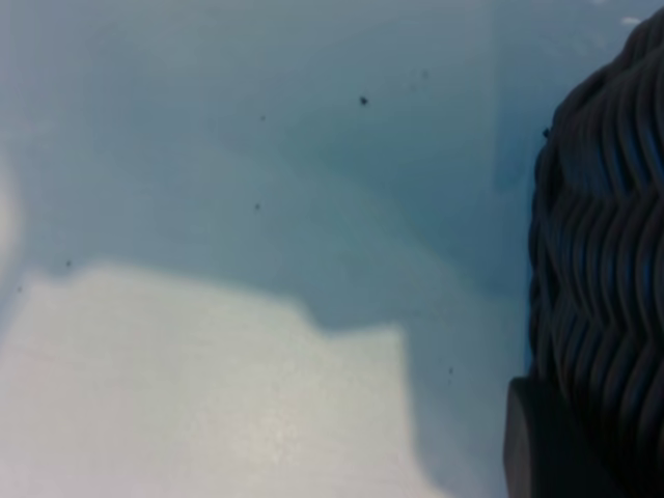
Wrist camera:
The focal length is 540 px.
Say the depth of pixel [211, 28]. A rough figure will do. 4 inches
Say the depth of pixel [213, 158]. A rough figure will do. 4 inches
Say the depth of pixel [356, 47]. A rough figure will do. 4 inches
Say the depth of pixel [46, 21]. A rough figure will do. 4 inches
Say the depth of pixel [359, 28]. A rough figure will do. 4 inches
